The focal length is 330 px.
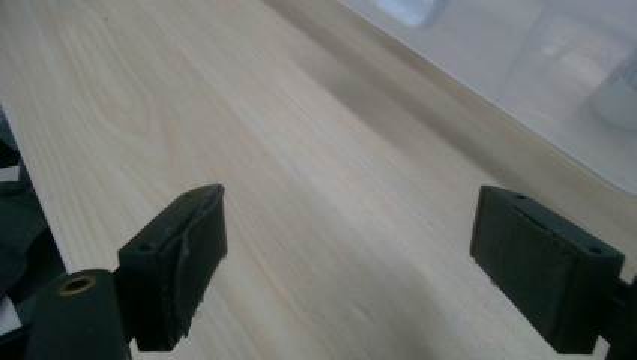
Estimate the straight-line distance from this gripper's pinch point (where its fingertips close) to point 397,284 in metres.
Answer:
0.049

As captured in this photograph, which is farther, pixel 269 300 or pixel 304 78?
pixel 304 78

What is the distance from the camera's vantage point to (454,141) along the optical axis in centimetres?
16.2

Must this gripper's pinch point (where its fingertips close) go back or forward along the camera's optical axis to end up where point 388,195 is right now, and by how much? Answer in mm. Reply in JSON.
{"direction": "forward", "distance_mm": 40}

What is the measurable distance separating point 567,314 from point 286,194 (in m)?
0.114

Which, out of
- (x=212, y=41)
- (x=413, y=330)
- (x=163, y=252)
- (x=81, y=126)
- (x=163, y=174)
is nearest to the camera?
(x=163, y=252)

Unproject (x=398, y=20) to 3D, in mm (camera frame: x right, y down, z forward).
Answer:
(32, -64, 131)

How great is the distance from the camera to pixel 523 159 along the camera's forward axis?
0.505 feet

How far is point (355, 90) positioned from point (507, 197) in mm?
116

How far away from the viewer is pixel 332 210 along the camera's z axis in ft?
0.495

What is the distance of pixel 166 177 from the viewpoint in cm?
16.7

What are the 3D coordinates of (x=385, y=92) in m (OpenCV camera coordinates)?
(0.037, -0.048, 0.180)

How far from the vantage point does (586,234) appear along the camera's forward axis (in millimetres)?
68

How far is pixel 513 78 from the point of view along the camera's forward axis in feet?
0.579

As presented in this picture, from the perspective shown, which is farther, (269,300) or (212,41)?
(212,41)

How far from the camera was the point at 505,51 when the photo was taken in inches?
7.31

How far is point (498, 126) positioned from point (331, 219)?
97 mm

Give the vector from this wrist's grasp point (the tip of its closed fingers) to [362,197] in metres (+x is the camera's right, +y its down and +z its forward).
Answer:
(0.012, 0.002, 0.040)

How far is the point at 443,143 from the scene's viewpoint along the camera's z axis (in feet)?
0.531

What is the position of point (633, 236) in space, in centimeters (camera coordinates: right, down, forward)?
(13.0, 2.3, 13.4)

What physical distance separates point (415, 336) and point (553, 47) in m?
0.177

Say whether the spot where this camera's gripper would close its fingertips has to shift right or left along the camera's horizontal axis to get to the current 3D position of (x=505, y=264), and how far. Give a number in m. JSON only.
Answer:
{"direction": "right", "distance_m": 0.038}

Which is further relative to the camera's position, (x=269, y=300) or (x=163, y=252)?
(x=269, y=300)

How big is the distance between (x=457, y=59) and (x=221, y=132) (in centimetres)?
13.9

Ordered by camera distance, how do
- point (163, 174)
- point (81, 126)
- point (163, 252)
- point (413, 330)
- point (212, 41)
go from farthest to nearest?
point (212, 41), point (81, 126), point (163, 174), point (413, 330), point (163, 252)

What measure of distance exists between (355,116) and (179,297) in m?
0.132

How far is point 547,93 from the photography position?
0.170 metres
